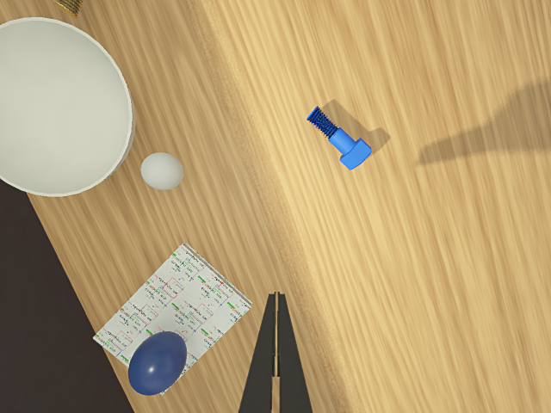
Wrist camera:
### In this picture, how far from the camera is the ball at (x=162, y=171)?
That's 21.6 cm.

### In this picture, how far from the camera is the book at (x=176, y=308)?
That's 26.2 cm.

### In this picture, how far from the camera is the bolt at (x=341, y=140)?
That's 22.9 cm.

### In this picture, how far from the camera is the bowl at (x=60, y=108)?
That's 24.3 cm.

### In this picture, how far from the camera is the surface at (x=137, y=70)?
That's 24.3 cm.

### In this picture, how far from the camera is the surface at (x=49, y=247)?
That's 54.6 cm.

